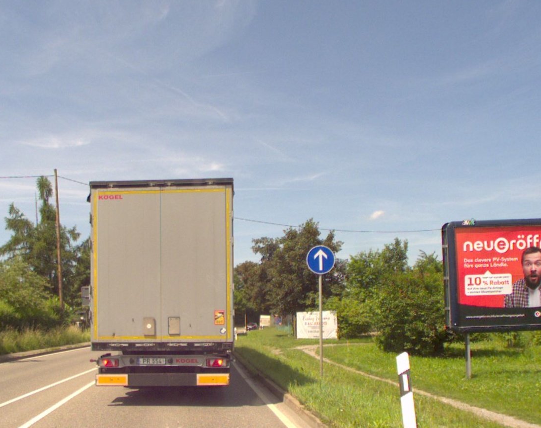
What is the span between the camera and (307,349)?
25089 millimetres

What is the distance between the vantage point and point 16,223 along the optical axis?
38.2 meters

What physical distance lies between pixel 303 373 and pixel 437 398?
8.97 ft

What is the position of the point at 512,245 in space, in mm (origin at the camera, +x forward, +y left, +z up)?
(13941, -5994, -943)

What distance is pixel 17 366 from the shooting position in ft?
47.5

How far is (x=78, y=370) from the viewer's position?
13.3 m

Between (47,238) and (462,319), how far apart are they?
34030mm

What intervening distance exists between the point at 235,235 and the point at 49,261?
36885 mm

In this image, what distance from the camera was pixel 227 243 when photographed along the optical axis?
28.0 ft

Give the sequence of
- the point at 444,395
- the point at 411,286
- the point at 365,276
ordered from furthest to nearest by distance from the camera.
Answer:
the point at 365,276
the point at 411,286
the point at 444,395

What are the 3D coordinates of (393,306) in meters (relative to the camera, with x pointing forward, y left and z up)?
(19.71, -4.61, -3.60)

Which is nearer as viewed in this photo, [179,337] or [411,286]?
[179,337]

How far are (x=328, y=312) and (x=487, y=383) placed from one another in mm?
19158

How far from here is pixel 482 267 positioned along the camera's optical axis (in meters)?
13.7

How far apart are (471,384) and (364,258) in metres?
57.8

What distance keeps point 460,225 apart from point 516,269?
185 cm

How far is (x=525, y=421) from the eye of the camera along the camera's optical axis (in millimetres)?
8685

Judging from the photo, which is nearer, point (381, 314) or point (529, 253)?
point (529, 253)

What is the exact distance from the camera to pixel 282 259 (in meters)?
36.7

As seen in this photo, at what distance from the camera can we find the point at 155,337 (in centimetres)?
796

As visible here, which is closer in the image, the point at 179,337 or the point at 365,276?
the point at 179,337

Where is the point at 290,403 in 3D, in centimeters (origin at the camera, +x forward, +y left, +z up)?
(800, -34, -317)

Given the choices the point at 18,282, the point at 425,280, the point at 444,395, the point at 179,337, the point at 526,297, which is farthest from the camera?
the point at 18,282
